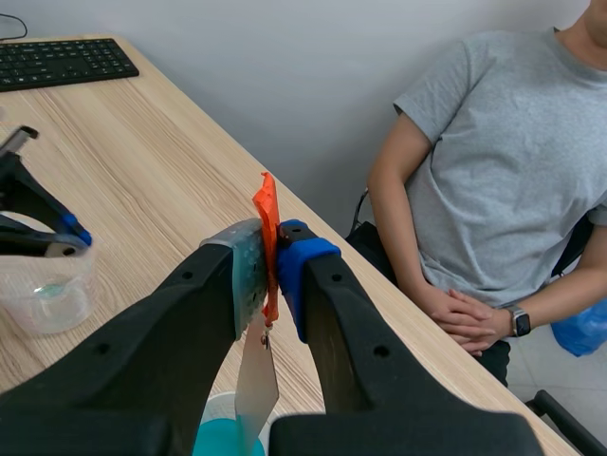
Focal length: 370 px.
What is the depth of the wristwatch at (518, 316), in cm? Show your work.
Actual size ~ 5.6 cm
Edge pixels: (516, 306), (523, 334)
Size in the image = sqrt((523 - 516)**2 + (334 - 306)**2) = 29 px
Distance = focal length * actual size / size in the image = 370 * 5.6 / 29 = 71.4 cm
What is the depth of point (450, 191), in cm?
75.1
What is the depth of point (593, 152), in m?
0.674
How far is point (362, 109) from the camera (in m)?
0.940
